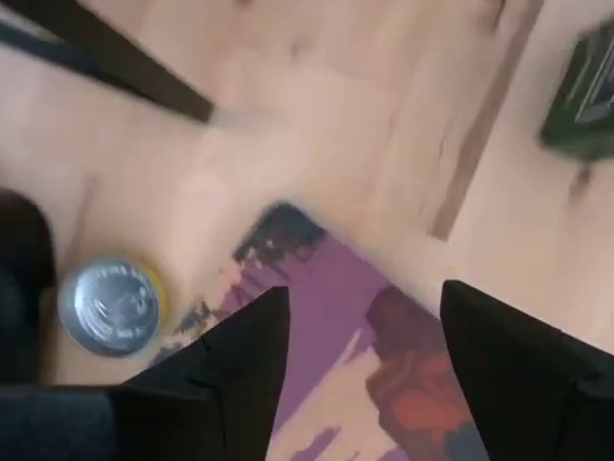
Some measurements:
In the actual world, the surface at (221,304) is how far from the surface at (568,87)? 20 centimetres
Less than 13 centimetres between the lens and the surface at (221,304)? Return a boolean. False
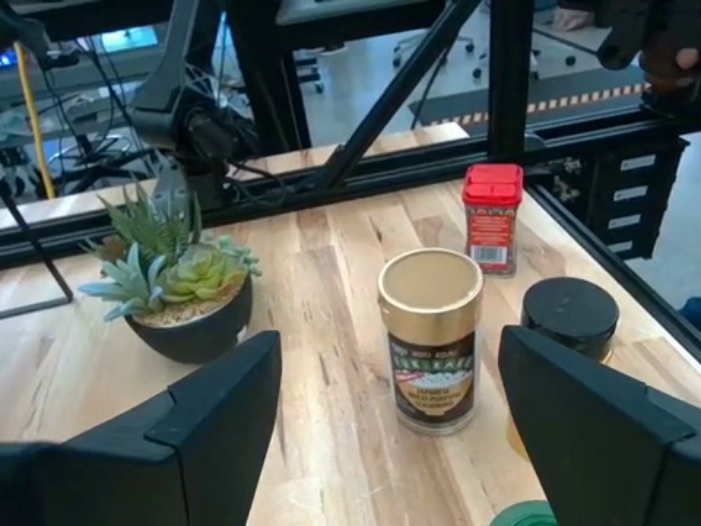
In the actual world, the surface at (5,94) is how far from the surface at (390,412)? 235 centimetres
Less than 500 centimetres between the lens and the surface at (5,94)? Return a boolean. True
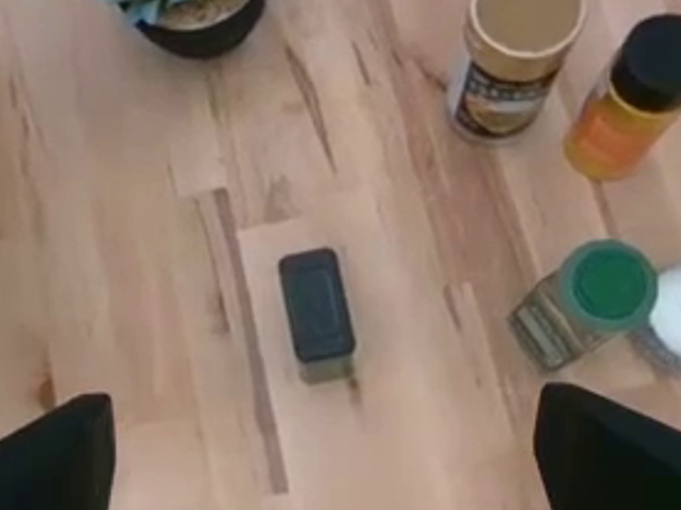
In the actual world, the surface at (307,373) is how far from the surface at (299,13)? 25 centimetres
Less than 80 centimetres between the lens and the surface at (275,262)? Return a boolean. True
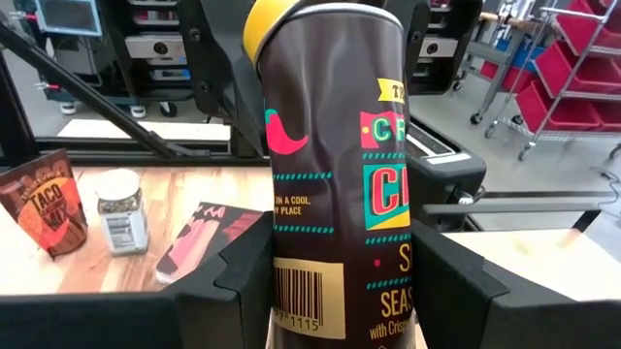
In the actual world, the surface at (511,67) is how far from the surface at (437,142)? 309 centimetres
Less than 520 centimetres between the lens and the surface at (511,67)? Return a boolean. True
